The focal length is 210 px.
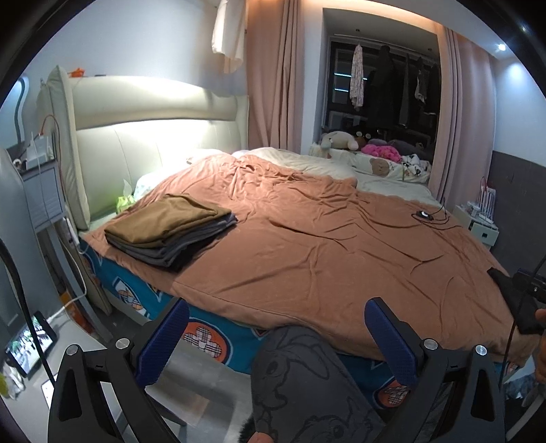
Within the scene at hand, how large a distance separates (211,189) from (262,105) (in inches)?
53.47

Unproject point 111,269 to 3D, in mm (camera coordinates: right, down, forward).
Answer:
(-489, 136, 490)

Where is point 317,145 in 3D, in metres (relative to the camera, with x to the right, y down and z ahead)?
(0.412, -0.710, 1.860)

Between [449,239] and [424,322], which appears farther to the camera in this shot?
[449,239]

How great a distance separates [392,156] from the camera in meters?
1.71

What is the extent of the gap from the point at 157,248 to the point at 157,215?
17.3 centimetres

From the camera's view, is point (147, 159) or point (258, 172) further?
point (258, 172)

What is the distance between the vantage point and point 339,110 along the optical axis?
2.40 meters

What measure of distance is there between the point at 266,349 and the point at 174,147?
1176mm

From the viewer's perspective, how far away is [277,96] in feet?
5.62

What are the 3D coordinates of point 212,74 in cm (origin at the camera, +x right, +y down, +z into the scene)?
(-52.8, -130.2, 148.1)

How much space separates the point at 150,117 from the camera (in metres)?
0.91

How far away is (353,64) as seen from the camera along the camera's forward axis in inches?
65.87

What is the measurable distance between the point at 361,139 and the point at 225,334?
231.8cm

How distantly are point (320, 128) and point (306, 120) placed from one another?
16.68 inches

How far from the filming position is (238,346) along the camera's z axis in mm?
433

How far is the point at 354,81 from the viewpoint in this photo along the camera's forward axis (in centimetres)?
174.2

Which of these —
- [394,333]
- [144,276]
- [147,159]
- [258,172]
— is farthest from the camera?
[258,172]

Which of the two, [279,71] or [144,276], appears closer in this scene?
[144,276]

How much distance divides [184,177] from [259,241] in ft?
1.74

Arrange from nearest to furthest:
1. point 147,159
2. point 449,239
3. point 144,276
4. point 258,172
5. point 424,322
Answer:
point 424,322 < point 144,276 < point 449,239 < point 147,159 < point 258,172

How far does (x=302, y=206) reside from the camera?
897mm

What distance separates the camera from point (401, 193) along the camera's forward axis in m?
1.27
